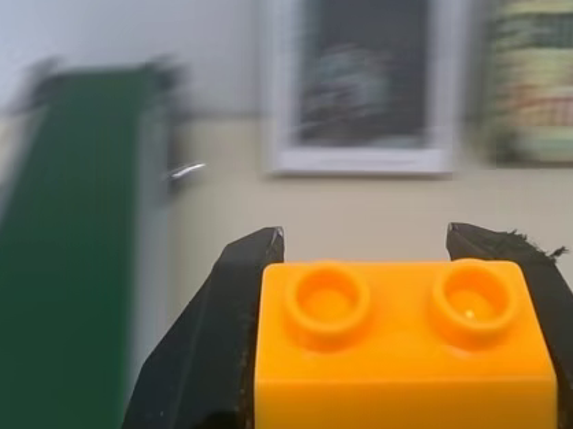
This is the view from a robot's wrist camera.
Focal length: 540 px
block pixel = (405,399)
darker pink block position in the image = darker pink block not found
